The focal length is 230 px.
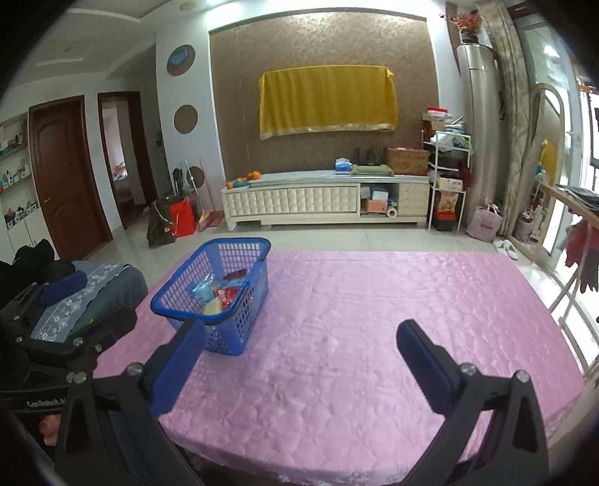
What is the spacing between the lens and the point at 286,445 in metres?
0.211

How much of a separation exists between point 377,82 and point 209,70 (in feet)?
4.219

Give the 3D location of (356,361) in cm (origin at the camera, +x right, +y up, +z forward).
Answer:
(8.6, -16.2, 31.6)

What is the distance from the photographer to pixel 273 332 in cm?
38.1

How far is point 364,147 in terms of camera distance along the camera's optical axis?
5.016 ft

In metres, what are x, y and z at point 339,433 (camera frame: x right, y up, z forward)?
(0.048, -0.223, 0.220)

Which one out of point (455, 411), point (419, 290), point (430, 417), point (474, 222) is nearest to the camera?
point (455, 411)

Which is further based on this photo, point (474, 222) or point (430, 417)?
point (474, 222)

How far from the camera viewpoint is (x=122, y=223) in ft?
6.783

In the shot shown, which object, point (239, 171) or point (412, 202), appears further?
point (239, 171)

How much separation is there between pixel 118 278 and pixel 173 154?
60.56 inches

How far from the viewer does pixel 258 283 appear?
400 mm

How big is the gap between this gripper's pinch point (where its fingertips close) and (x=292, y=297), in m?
0.336

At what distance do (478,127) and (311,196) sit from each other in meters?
1.319

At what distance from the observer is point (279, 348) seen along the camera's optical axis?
0.351 m

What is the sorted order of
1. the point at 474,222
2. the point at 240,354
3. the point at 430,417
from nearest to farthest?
the point at 430,417 → the point at 240,354 → the point at 474,222

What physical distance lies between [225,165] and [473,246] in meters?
1.993

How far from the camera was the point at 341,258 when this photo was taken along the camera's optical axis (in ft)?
1.853

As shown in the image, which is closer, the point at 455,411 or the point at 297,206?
the point at 455,411

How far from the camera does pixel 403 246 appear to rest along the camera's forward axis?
1321mm

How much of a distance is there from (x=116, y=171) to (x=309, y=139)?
4.309 m

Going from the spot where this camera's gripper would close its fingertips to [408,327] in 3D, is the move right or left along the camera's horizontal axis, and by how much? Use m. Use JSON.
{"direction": "right", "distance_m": 0.049}

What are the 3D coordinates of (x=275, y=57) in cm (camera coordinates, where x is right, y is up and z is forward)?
(-18.6, 146.1, 123.7)

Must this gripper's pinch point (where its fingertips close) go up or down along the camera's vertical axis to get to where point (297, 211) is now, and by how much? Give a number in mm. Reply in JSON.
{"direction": "up", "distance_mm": 328}

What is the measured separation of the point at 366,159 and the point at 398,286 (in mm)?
1383

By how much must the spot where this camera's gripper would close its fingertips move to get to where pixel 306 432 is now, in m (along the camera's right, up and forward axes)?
(0.007, -0.187, 0.096)

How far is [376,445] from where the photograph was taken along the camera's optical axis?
0.197m
